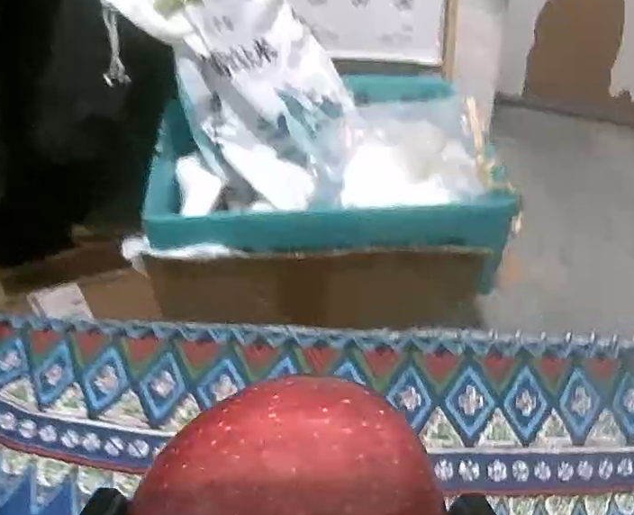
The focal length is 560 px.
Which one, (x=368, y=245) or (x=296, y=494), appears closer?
(x=296, y=494)

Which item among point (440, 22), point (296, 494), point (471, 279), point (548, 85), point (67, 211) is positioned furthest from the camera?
point (548, 85)

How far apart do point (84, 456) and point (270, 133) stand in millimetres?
366

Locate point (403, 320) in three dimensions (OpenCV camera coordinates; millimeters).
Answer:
(93, 66, 588)

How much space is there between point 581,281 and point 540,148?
54.0 centimetres

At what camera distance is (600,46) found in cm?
143.8

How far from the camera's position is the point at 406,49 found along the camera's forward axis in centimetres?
70.6

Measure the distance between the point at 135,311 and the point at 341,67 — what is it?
43.5 centimetres

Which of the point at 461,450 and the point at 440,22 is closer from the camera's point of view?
the point at 461,450

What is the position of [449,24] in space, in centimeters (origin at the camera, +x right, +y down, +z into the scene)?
(17.6, -31.5, 68.3)

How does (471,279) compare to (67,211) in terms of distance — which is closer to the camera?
(471,279)

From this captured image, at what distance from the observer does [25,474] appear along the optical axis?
0.266 m

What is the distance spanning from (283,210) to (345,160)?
78mm

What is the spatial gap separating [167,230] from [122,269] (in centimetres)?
27.8

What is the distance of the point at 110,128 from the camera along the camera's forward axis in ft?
1.992

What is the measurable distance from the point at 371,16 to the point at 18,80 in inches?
17.33

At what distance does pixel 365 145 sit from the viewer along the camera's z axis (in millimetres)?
539

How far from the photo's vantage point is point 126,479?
0.900 feet

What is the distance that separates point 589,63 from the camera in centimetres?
147.5

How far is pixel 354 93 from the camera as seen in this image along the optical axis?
688 mm

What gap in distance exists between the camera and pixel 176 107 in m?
0.629

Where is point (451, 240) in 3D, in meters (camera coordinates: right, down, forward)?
(0.128, -0.018, 0.521)

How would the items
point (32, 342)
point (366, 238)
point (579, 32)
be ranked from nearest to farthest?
point (32, 342)
point (366, 238)
point (579, 32)
